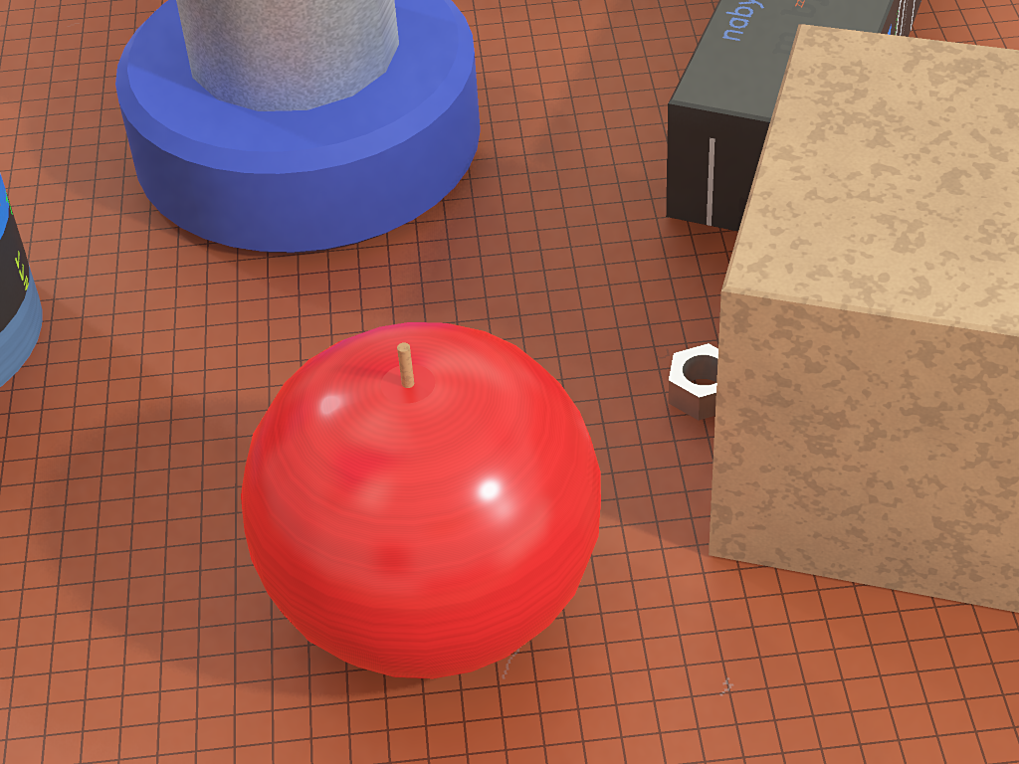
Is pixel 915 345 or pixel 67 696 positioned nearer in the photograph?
pixel 915 345

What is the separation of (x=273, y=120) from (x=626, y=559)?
0.15 metres

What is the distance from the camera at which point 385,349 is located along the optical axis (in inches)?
14.81

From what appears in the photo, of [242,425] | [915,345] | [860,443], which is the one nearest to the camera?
[915,345]

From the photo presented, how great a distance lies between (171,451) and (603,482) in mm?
106

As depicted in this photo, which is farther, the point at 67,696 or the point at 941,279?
the point at 67,696

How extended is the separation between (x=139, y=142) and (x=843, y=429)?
0.709 feet

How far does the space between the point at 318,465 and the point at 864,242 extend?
0.12 meters

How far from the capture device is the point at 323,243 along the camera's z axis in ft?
1.62

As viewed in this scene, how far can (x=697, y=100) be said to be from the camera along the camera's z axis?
1.557 ft

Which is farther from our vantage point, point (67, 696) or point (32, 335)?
point (32, 335)

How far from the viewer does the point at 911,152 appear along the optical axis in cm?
38.8

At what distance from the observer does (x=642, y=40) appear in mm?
562

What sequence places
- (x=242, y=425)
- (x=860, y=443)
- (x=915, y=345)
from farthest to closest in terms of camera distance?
(x=242, y=425) → (x=860, y=443) → (x=915, y=345)

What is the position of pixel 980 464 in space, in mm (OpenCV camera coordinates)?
(96, 17, 377)

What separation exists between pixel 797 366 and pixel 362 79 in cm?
17.3

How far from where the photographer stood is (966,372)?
0.36 metres

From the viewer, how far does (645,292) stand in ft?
1.59

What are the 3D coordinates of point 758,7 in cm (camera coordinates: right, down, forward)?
(6.8, -10.2, 50.2)

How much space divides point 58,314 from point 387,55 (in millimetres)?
112

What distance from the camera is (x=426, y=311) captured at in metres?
0.48

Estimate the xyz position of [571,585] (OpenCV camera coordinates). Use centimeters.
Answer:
(1.3, 4.2, 38.0)

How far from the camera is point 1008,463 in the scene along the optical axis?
1.228 feet
